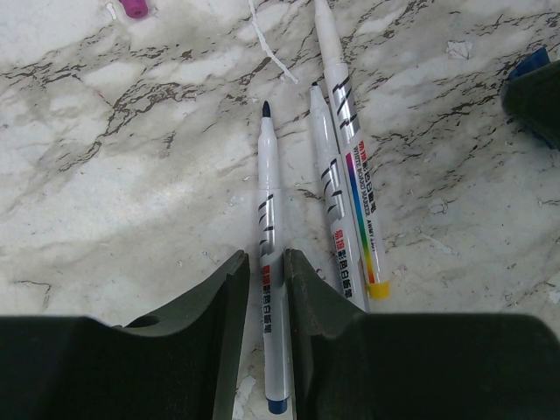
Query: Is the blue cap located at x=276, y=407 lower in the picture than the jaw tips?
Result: Yes.
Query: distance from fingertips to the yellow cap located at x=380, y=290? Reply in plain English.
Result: 0.051 m from the fingertips.
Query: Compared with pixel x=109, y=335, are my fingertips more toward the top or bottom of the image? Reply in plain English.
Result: The fingertips are closer to the top edge than pixel x=109, y=335.
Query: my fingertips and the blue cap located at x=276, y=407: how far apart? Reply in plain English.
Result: 0.068 m away.
